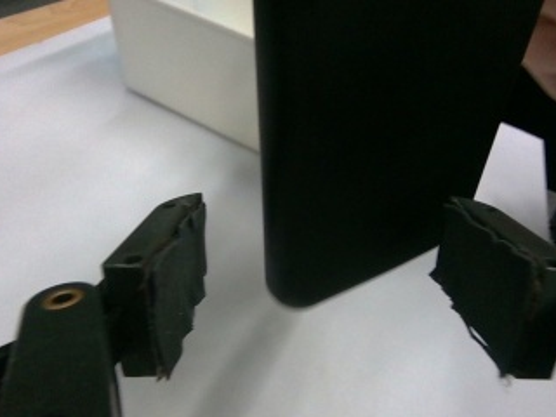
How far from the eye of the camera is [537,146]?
399mm

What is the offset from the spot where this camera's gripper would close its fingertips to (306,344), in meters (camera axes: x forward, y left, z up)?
(0.097, -0.003, -0.069)

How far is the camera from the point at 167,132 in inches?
12.29

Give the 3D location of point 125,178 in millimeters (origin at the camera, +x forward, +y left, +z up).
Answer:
(272, 108, 22)

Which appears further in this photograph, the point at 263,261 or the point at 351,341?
the point at 263,261

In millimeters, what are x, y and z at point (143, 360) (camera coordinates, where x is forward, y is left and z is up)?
(72, 25, -29)

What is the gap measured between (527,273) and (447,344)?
179 mm

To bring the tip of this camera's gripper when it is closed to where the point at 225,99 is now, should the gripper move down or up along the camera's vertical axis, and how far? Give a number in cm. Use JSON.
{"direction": "up", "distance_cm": 9.1}

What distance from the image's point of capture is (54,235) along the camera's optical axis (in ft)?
0.759

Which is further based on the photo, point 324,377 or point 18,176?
point 18,176

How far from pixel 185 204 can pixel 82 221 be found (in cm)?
17.8

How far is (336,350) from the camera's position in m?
0.211

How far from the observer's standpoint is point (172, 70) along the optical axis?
0.967ft

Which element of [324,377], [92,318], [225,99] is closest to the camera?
[92,318]

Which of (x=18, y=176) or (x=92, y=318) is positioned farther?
(x=18, y=176)

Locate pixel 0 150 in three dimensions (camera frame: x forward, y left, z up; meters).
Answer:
(0.270, 0.196, 0.041)

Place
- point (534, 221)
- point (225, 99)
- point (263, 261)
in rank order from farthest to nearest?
point (534, 221)
point (225, 99)
point (263, 261)

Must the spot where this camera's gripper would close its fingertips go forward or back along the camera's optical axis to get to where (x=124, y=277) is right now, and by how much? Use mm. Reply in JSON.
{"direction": "back", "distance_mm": 46}

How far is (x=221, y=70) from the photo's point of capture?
27.2cm

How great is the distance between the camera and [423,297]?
245mm

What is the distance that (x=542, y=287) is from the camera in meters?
0.068

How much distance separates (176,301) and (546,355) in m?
0.075

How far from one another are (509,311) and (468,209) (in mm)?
27

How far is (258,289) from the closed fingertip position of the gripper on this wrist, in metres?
0.125

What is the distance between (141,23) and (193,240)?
0.827 ft

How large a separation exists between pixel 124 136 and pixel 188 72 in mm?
72

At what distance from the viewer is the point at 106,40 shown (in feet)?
1.304
